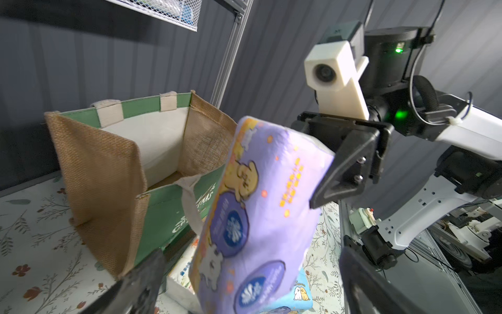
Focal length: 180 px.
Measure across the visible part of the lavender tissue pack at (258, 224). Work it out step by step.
Real size: about 8.6 cm
Edges: (210, 208), (310, 242)
Size in pixels = sqrt((310 - 210)^2 + (242 - 208)^2) = 106 px
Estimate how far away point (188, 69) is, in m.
0.612
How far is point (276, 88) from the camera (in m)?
0.752
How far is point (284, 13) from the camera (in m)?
0.652
